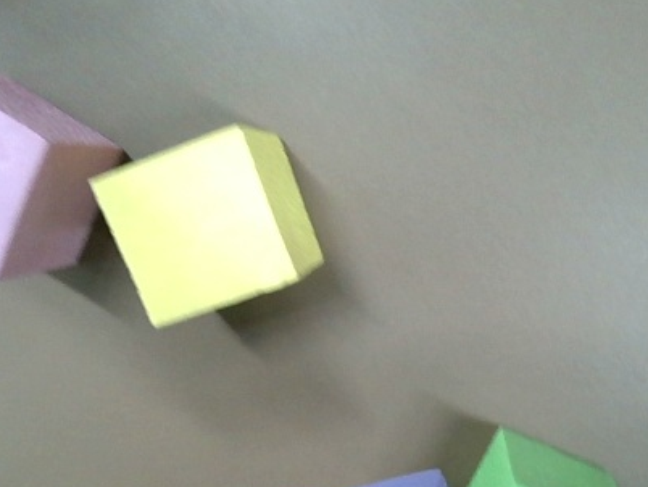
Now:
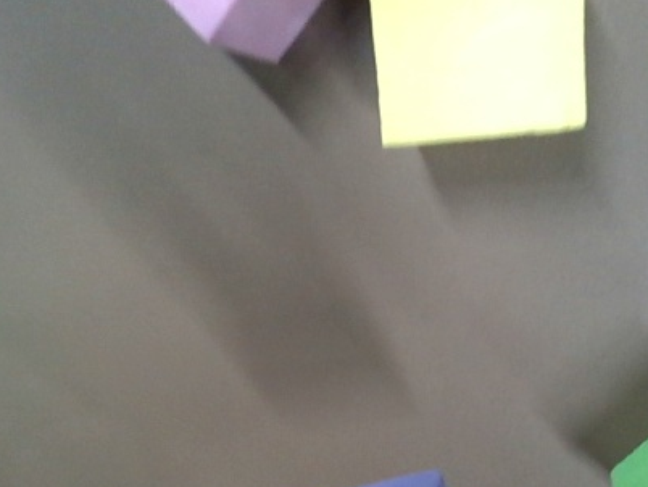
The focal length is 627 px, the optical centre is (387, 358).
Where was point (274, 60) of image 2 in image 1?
[72, 263]
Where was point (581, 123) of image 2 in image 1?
[294, 276]
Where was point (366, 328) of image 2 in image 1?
[214, 455]
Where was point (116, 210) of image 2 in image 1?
out of view
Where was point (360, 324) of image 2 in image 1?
[208, 453]
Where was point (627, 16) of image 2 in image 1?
[335, 171]
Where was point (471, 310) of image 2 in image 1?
[293, 419]
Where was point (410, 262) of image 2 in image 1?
[232, 393]
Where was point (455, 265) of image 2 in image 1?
[268, 386]
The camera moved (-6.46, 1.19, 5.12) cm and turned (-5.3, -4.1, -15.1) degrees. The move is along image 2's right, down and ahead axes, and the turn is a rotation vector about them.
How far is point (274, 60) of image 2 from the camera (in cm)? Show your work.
Match in image 1: (72, 263)
Lens distortion: small
With the camera's turn undone = (72, 263) rotated by (5.3, 4.1, 15.1) degrees = (162, 134)
Disparity in x = 162 - 274 = -112 px
Pixels from centre = 162 - 387 = -225 px
Depth = (focal length × move right - pixels from centre × move ahead) / disparity = (627 × (-6.46) - (-225) × 5.12) / (-112) = (-4050.42 - (-1152)) / (-112) = -2898.42 / (-112) = 25.9 cm
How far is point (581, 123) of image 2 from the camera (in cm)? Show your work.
Match in image 1: (294, 276)
Lens distortion: small
With the camera's turn undone = (294, 276) rotated by (5.3, 4.1, 15.1) degrees = (370, 202)
Disparity in x = 370 - 581 = -211 px
Pixels from centre = 370 - 387 = -17 px
Depth = (focal length × move right - pixels from centre × move ahead) / disparity = (627 × (-6.46) - (-17) × 5.12) / (-211) = (-4050.42 - (-87.04)) / (-211) = -3963.38 / (-211) = 18.8 cm
